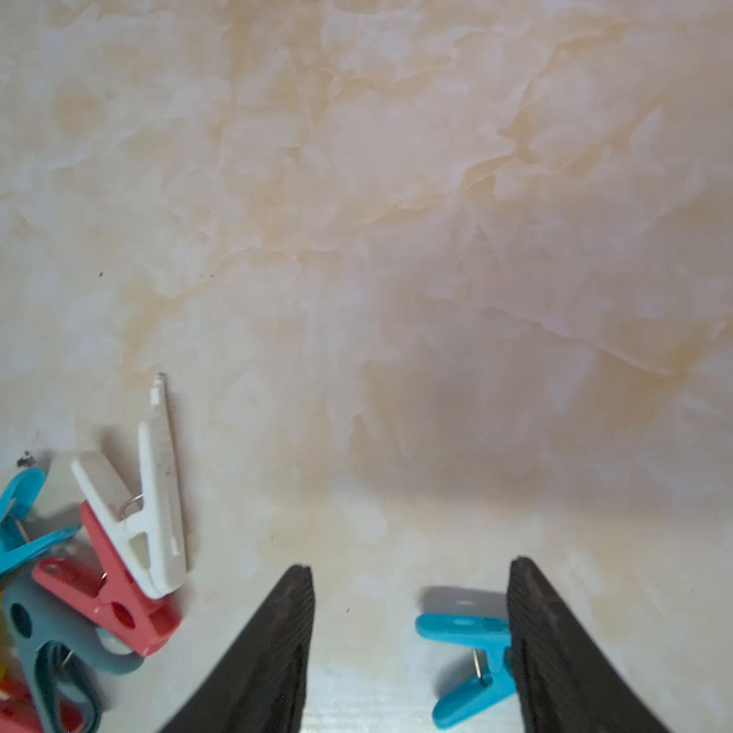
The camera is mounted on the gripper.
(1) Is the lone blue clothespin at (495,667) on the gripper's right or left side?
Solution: right
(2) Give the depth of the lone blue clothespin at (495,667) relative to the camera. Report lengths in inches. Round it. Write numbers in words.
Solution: five inches
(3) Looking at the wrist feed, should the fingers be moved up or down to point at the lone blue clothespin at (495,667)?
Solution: down
